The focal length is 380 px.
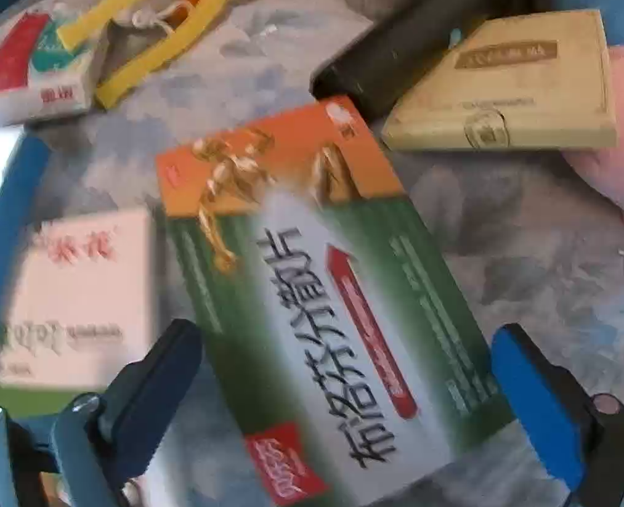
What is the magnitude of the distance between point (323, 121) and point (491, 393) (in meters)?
0.11

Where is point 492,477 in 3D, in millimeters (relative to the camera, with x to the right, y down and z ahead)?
(64, 85, 111)

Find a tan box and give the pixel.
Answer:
(517, 86)

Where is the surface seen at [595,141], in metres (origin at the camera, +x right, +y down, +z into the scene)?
(0.095, -0.036, 0.097)

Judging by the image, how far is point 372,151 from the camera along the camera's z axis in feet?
0.44

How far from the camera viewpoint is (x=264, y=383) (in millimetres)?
106

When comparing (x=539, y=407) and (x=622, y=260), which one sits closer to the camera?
(x=539, y=407)

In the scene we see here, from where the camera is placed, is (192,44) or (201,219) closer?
(201,219)

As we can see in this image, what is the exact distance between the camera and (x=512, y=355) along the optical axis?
0.09m

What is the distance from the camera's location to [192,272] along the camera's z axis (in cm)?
11.8

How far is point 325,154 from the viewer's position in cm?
13.3

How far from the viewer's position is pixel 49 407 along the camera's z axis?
0.343 ft

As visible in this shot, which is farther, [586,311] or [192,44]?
[192,44]

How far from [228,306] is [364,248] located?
47mm

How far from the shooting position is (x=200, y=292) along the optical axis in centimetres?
11.6

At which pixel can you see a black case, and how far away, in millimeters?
(406, 49), 143 millimeters

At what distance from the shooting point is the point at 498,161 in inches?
6.23

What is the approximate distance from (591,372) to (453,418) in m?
0.08

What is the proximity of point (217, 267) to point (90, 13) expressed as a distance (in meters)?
0.14
